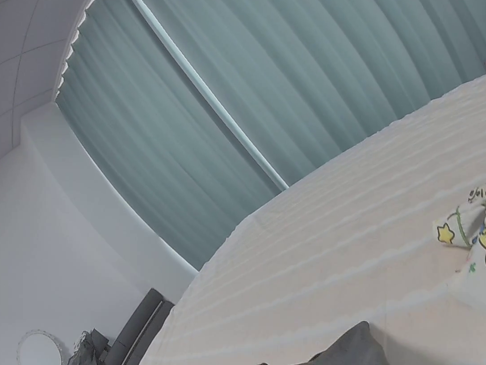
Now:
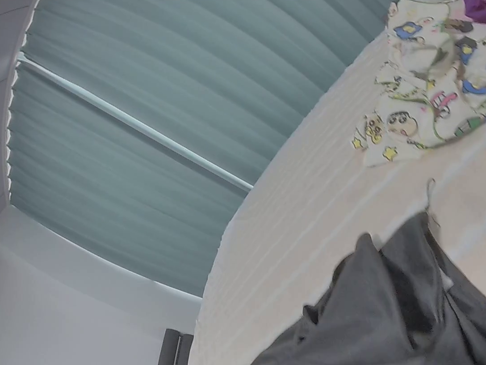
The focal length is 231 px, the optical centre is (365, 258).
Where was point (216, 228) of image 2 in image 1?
[237, 213]
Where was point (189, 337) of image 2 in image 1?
[169, 307]
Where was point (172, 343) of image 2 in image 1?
[150, 305]
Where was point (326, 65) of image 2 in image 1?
[410, 92]
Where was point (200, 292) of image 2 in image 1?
[196, 271]
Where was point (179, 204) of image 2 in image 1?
[209, 174]
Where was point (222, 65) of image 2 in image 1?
[302, 50]
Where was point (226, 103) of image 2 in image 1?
[292, 92]
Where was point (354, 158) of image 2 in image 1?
[428, 251]
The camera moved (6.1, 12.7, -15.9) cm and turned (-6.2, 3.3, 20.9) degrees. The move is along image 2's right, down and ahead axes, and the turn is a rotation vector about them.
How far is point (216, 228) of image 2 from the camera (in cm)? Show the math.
Match in image 1: (237, 213)
Lens distortion: too large to triangulate
Estimated depth ≈ 175.5 cm
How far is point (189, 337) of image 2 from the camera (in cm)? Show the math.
Match in image 1: (169, 307)
Lens distortion: too large to triangulate
Estimated depth ≈ 188.4 cm
